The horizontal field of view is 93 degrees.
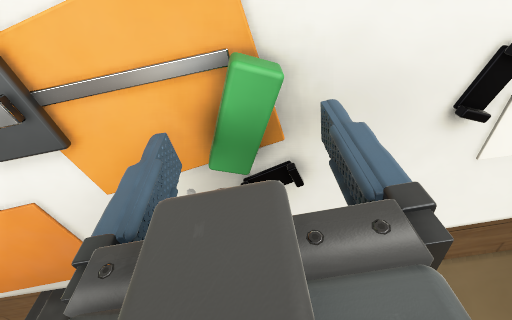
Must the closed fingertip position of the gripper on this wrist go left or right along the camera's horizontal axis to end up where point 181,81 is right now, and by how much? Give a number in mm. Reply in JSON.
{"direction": "left", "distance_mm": 46}

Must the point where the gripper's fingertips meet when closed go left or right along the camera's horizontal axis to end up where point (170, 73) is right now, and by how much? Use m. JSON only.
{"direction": "left", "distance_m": 0.052}

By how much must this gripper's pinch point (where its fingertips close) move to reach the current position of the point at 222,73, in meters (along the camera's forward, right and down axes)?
(0.014, -0.017, -0.045)

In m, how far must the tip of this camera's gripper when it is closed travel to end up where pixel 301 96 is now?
0.062

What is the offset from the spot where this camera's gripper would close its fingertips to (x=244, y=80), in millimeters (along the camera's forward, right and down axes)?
(-7, -1, -33)

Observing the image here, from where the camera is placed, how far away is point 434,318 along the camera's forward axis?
0.158 feet

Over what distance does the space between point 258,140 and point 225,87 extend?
4.6 centimetres

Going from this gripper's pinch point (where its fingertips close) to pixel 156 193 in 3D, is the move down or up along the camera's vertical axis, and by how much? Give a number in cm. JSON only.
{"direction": "down", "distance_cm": 3.3}

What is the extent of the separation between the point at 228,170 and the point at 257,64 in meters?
0.086

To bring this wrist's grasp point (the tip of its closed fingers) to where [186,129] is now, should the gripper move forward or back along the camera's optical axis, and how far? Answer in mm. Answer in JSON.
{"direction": "forward", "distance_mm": 40}

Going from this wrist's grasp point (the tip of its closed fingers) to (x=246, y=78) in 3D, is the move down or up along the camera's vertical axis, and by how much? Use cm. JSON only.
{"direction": "up", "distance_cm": 3.4}

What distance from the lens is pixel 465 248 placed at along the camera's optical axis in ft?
5.900

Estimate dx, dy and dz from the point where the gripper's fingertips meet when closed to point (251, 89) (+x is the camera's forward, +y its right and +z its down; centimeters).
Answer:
(-0.3, 0.3, -2.9)

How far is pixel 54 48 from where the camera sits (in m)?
0.155

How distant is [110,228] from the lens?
97 mm

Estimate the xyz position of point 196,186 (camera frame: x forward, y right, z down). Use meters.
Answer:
(0.243, -0.059, 0.026)

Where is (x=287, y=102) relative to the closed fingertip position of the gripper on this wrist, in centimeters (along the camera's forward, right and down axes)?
(3.5, 3.1, -2.9)

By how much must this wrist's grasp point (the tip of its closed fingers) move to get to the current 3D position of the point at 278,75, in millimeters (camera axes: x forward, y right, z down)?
(-7, 20, -36)

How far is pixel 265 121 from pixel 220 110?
0.032 metres

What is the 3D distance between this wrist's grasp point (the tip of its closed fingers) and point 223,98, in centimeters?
2.8
